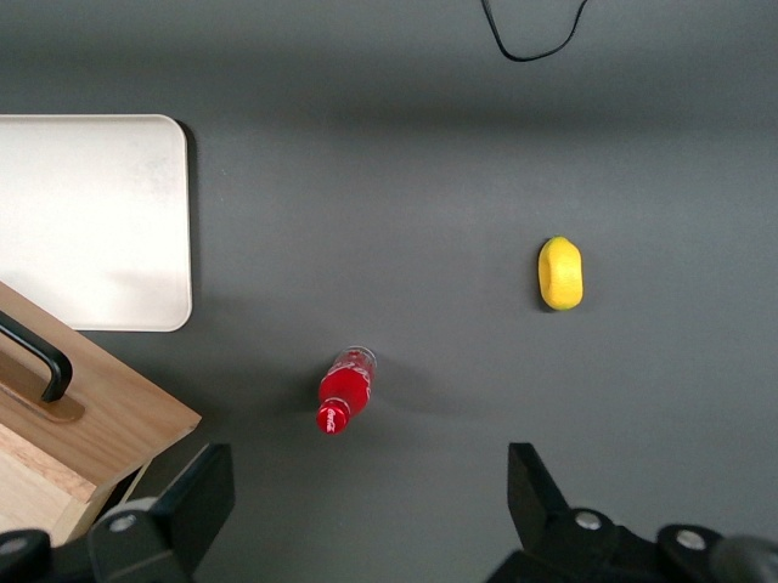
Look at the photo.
where is the red bottle relative to the camera? answer as x, y, z in inches, using x right, y down, z forward. Answer: (-1.9, 3.8, 17.9)
What are the camera-frame x, y, z coordinates of the yellow lemon, in inches? The axes are x right, y down, z forward. Answer: (7.4, -0.9, 20.7)
